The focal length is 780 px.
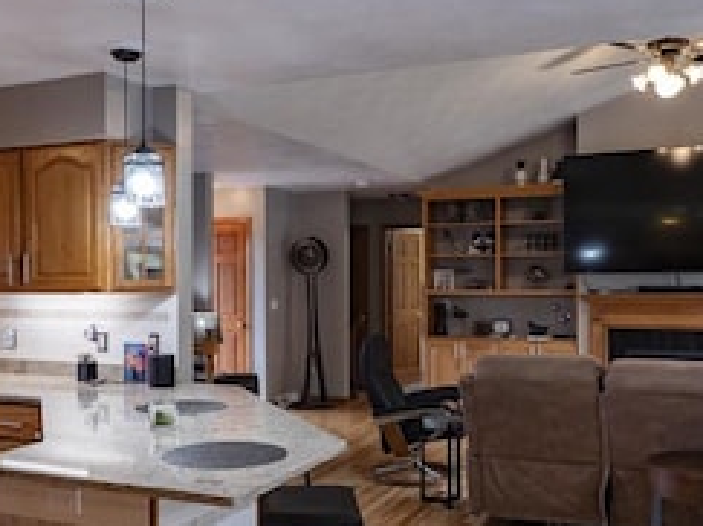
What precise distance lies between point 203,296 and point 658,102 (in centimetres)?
477

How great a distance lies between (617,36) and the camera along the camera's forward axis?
11.2 feet

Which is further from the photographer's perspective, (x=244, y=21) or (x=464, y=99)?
(x=464, y=99)

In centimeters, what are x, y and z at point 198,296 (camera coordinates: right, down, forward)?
(-154, 35, 779)

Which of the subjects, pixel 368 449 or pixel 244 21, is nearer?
pixel 244 21

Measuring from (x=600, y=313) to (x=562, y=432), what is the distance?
11.6 feet

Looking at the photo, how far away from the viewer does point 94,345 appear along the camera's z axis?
13.5ft

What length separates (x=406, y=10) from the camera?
3.00 metres

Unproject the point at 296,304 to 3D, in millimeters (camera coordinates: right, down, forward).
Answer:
(-643, 501, 9015)

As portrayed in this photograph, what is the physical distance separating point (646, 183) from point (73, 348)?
523cm

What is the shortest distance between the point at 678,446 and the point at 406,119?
353 centimetres

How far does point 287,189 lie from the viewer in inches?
349

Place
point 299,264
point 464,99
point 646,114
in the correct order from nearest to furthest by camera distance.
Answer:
1. point 464,99
2. point 646,114
3. point 299,264

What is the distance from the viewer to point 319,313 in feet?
30.0

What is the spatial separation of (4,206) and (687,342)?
18.8 feet

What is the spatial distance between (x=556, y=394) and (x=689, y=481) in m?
0.79

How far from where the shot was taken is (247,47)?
11.2 ft

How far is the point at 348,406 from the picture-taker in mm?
8567

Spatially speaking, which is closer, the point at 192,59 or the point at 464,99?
the point at 192,59

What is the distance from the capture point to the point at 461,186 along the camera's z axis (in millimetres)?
8532

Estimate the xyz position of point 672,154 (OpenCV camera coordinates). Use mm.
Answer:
(2853, -951, 7090)

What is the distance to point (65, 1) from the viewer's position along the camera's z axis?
282 cm

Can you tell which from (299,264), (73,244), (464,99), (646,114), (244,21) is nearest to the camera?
(244,21)
